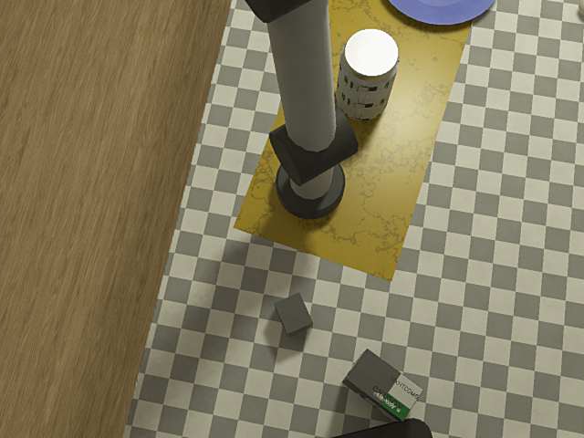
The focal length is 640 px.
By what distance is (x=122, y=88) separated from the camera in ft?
6.674

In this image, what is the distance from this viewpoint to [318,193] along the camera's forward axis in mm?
967

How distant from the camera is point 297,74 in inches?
26.72

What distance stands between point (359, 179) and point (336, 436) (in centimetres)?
39.2

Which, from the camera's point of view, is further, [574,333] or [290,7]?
[574,333]

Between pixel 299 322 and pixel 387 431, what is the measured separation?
7.68 inches

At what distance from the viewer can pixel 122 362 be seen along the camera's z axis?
70.31 inches

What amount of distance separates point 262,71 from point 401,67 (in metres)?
0.235

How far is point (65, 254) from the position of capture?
73.89 inches

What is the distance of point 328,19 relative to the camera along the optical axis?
643mm

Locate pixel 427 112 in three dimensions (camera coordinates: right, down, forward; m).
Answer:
(0.223, -0.175, 1.063)

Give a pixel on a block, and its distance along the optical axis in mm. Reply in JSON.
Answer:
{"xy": [293, 315], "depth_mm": 923}

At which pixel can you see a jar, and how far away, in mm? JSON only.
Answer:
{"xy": [367, 74], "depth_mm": 924}

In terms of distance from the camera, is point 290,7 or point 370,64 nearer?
point 290,7

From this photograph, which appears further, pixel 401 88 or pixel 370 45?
pixel 401 88

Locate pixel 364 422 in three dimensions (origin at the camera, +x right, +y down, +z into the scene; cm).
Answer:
(10.4, 29.0, 92.2)

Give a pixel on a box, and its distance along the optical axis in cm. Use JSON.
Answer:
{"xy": [382, 386], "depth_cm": 85.4}

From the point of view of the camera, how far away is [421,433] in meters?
0.908

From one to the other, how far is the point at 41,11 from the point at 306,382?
67.95 inches

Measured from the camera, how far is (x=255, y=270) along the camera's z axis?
3.238ft
